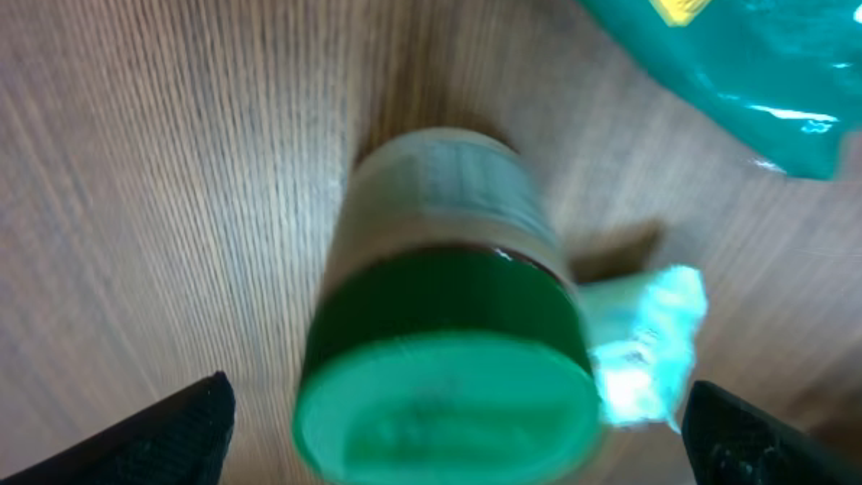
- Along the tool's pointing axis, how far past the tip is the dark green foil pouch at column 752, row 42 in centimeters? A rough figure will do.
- I'd say 6 cm.
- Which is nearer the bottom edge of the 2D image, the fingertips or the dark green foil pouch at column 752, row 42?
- The fingertips are nearer the bottom of the 2D image than the dark green foil pouch at column 752, row 42.
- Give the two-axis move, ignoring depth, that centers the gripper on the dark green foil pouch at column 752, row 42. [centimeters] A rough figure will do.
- Needs 8 cm right and 6 cm up to point at the dark green foil pouch at column 752, row 42.
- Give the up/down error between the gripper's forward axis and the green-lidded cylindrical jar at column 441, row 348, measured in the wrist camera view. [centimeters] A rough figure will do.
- Shift 2 cm up to line up.
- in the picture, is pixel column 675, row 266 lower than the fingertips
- No.
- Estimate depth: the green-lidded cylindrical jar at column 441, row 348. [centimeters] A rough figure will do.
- Close to 8 cm.
